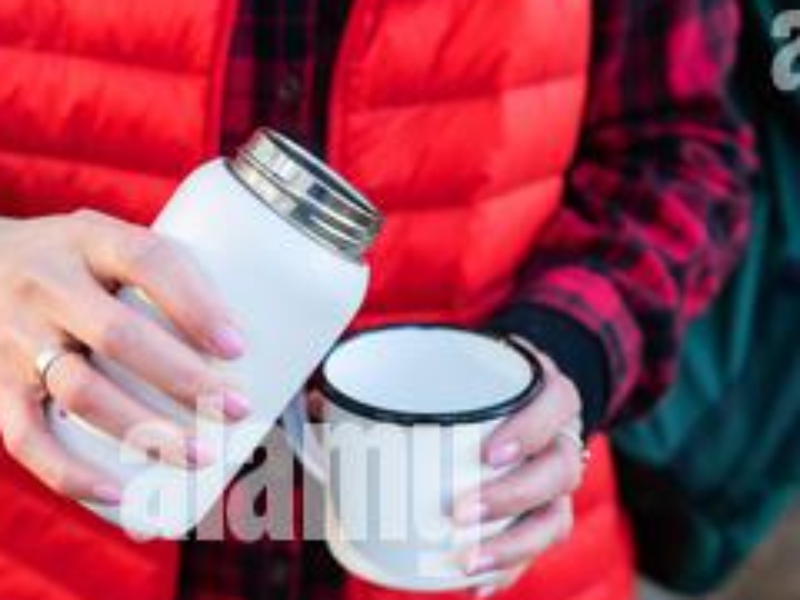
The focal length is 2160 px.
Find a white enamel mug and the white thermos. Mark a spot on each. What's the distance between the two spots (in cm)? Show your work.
White enamel mug: at (408, 445), depth ~ 88.6 cm
White thermos: at (271, 301), depth ~ 81.5 cm
Difference in the image plane ~ 7.6 cm
Depth difference = 88.6 - 81.5 = 7.1 cm
Distance = sqrt(difference in the image plane**2 + depth difference**2) = sqrt(7.6**2 + 7.1**2) = 10.4 cm
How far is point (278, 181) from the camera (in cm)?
80.0
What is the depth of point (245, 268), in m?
0.811
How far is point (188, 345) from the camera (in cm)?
82.0
